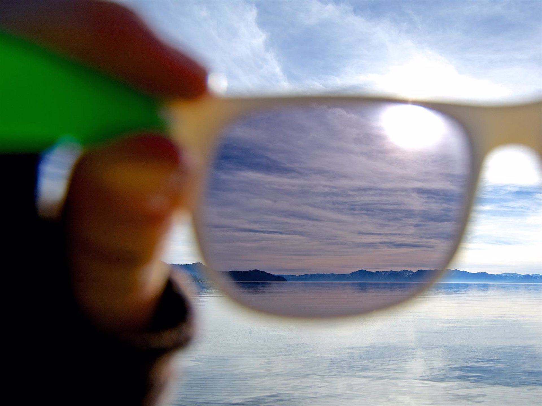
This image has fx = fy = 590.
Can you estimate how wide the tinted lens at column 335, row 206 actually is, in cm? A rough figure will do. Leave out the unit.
5
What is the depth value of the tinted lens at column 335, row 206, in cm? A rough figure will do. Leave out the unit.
11
